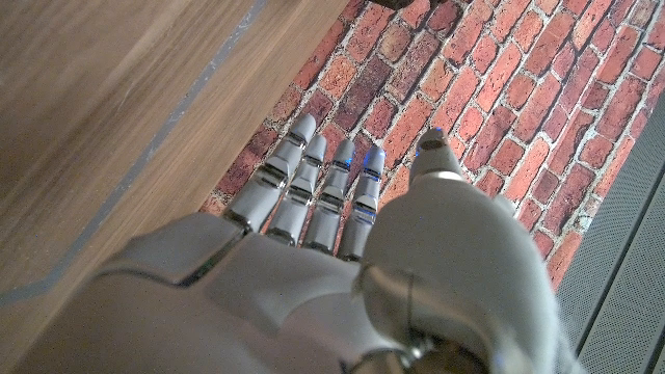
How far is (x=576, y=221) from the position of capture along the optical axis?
25.25 inches

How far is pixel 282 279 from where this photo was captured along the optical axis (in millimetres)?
61

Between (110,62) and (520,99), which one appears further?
(520,99)

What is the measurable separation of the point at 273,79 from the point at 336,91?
0.17 meters

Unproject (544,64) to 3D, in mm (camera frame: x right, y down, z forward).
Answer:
(569, -328, 630)

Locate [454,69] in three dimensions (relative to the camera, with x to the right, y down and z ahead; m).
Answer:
(0.303, -0.299, 0.592)

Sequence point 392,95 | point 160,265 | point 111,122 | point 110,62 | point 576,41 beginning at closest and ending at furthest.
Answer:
1. point 160,265
2. point 110,62
3. point 111,122
4. point 392,95
5. point 576,41

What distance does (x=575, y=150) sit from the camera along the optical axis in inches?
25.43

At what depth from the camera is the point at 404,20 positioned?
0.58 m

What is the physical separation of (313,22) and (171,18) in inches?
12.95

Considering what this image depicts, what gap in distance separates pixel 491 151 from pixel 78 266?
2.675 feet

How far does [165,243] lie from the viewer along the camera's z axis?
0.06m

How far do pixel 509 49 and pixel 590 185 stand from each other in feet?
1.38

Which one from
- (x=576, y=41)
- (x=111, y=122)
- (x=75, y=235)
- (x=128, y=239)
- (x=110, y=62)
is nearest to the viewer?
(x=110, y=62)

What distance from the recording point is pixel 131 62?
0.18 metres

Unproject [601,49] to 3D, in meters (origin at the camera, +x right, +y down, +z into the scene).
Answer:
(0.747, -0.380, 0.653)

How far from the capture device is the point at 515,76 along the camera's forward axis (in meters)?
0.62

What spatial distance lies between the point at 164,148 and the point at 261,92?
0.670 feet

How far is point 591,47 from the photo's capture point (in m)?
0.65

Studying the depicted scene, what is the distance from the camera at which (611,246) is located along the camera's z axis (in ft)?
3.72

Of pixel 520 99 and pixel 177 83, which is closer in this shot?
pixel 177 83

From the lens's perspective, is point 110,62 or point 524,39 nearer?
point 110,62

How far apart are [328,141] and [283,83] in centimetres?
15.3
